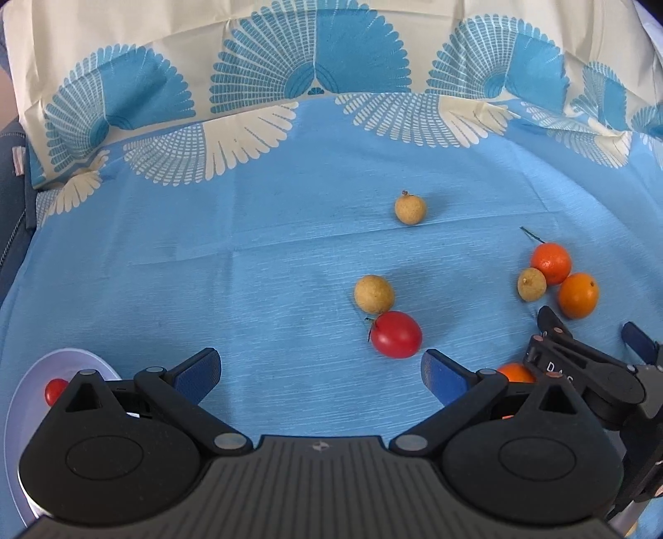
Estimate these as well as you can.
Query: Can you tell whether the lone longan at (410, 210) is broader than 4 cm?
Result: nope
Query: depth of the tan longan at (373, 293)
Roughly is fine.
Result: 20 cm
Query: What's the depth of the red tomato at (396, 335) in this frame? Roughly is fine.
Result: 18 cm
